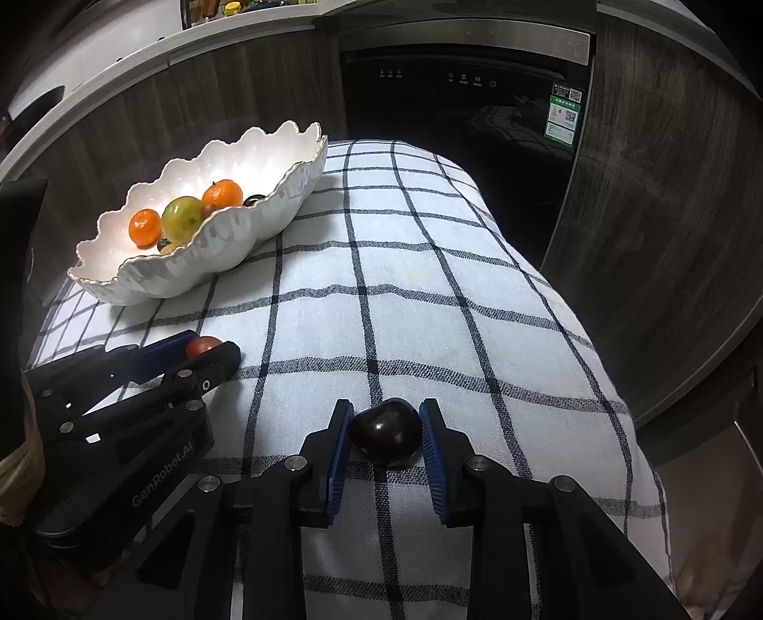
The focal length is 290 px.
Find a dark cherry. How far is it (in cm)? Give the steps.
Location: (386, 432)
Edge pixels: (356, 449), (420, 420)
Size in the image = sqrt((420 - 356)**2 + (449 - 420)**2) = 70 px
Real size ~ 2.8 cm
Depth = focal length * real size / size in the image = 290 * 2.8 / 70 = 11.6 cm
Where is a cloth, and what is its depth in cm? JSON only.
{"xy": [405, 285], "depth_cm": 17.8}
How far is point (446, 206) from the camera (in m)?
0.237
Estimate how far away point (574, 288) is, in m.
0.396
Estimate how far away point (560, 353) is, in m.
0.135
